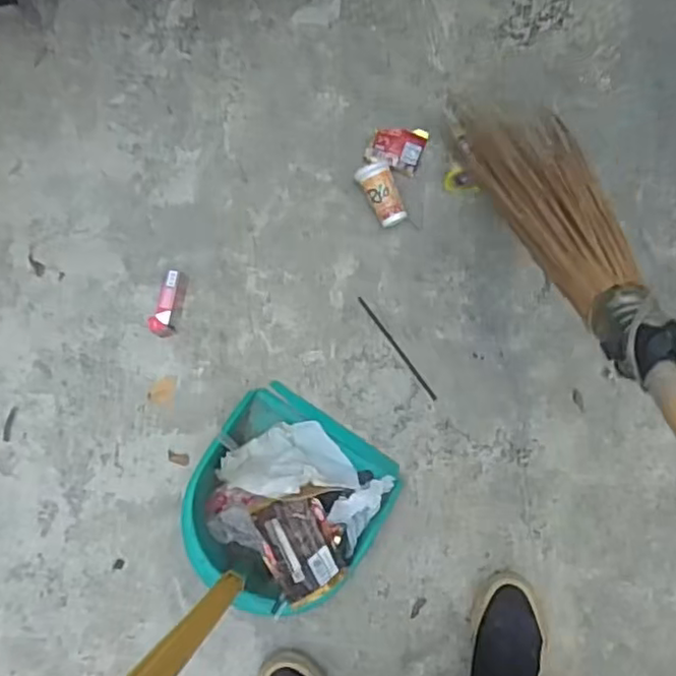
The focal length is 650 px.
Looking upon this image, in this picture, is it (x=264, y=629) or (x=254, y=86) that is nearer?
(x=264, y=629)

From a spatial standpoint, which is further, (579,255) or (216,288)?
(216,288)

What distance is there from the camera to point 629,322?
0.604 meters

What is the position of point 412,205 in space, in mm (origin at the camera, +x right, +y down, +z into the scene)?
(120, -214, 1040)

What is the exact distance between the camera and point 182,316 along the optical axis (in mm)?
1028

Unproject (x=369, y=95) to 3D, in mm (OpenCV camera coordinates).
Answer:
(52, -404, 1065)

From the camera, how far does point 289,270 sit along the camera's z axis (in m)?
1.039

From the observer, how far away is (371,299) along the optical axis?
3.370 ft

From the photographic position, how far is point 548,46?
1076 millimetres

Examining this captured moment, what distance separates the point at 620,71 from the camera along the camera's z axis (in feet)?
3.509

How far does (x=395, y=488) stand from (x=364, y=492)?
0.050 meters

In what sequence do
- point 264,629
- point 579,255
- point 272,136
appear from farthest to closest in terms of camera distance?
point 272,136
point 264,629
point 579,255

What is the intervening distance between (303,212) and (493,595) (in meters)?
0.647

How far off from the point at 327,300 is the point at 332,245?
0.090 meters

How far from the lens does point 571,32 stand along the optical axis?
108.0cm

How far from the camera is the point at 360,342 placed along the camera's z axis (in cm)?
101.9

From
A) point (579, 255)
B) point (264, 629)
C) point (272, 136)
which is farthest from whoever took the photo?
point (272, 136)

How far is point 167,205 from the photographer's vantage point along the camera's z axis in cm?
106.1

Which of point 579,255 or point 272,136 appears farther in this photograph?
point 272,136

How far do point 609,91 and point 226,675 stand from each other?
43.35 inches

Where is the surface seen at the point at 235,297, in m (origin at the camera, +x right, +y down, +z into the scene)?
(-0.163, -0.065, 1.027)

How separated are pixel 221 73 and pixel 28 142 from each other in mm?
342

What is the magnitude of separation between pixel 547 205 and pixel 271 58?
59.0cm
